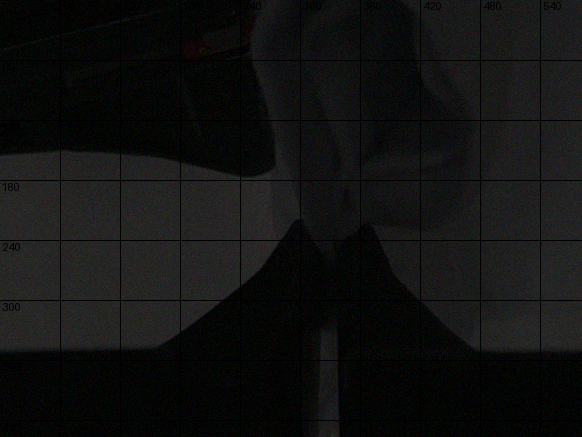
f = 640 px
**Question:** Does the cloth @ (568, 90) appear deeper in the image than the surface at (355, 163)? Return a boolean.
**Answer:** true

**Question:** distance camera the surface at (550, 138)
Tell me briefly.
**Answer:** The depth of the surface at (550, 138) is 22.1 cm.

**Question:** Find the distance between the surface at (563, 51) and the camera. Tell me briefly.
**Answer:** The depth at the surface at (563, 51) is 20.9 cm.

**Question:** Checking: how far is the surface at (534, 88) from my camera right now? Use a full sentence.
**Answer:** From the lens, the surface at (534, 88) is about 21.5 cm away.

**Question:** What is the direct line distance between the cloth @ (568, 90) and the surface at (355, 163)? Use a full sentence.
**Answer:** Taking depth into account, the cloth @ (568, 90) and the surface at (355, 163) are 12.6 cm apart.

